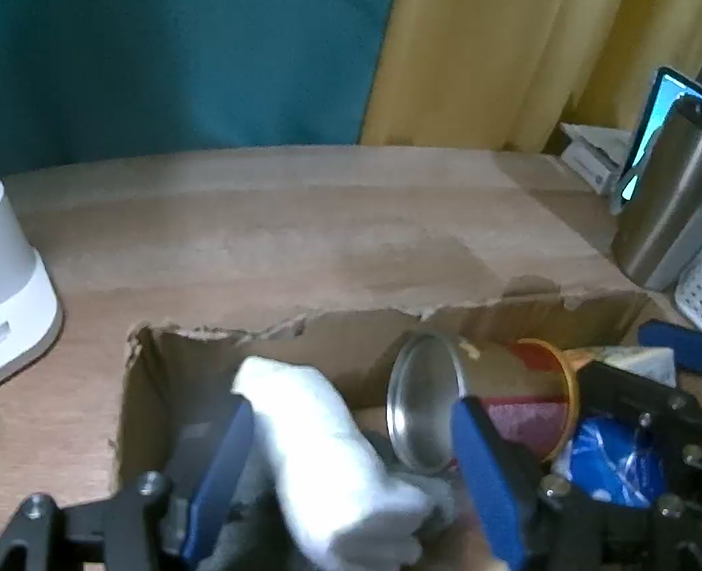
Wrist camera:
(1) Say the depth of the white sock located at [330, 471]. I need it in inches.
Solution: The camera is 3.9in from the white sock located at [330, 471].
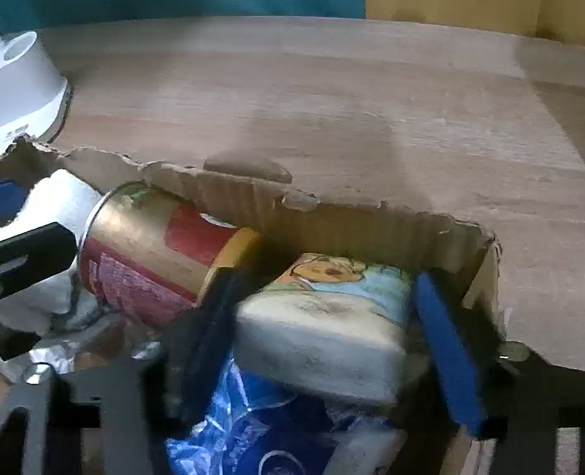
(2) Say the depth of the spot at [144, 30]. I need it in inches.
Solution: The camera is 14.7in from the spot at [144, 30].
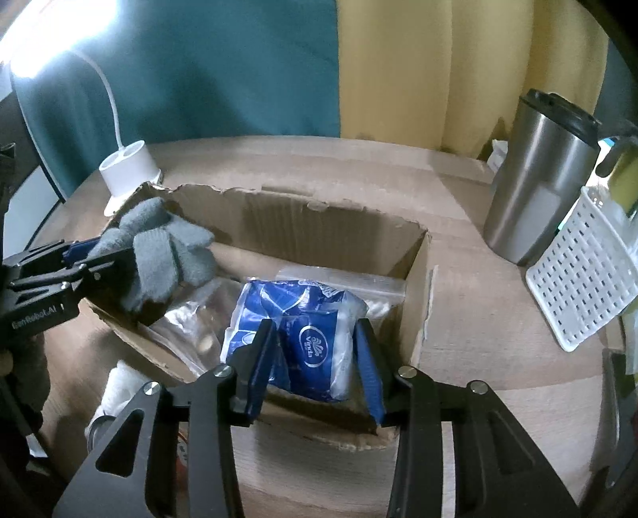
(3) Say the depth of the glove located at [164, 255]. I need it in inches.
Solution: The camera is 5.6in from the glove located at [164, 255].
